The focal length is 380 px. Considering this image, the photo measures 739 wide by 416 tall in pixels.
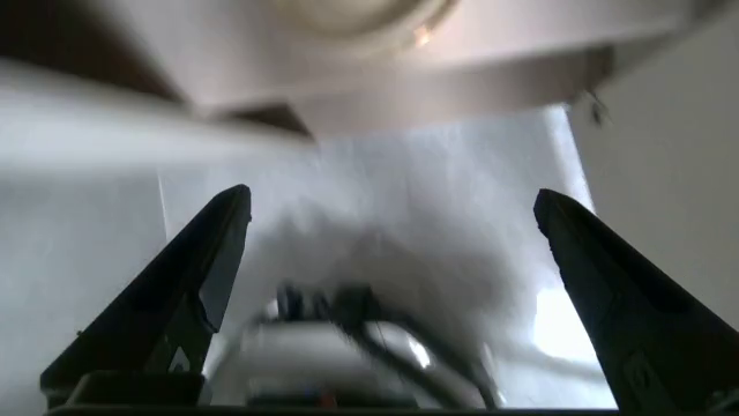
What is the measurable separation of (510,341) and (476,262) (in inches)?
6.51

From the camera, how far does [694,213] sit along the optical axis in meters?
0.297

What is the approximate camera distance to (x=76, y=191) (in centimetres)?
67.6

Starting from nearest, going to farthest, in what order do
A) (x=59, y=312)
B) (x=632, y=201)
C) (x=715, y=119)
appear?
(x=715, y=119) < (x=632, y=201) < (x=59, y=312)

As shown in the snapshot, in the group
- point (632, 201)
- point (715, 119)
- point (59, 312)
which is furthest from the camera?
point (59, 312)

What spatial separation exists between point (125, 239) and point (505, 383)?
813 millimetres

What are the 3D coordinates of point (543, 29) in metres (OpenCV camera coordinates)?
(0.137, -0.139, 0.294)

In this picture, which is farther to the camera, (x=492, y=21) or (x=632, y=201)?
(x=632, y=201)

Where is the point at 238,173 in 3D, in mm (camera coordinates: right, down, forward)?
(-286, -72, 831)

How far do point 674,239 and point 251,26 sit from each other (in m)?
0.443

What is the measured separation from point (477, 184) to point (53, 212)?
0.749 meters

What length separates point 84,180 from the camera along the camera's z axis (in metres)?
0.690

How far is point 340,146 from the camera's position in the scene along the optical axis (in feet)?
2.536

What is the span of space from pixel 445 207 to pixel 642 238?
358 mm

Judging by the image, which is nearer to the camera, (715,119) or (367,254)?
(715,119)

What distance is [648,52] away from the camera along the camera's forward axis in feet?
0.948

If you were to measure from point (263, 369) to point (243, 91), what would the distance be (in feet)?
1.306

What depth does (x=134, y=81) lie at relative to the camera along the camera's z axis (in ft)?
1.096

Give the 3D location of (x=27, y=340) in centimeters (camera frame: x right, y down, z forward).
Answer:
(-53.4, 20.9, 58.6)

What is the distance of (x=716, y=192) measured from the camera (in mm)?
261

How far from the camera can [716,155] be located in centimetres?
24.7

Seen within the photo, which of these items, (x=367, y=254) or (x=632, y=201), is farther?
(x=367, y=254)

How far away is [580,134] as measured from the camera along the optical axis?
512mm
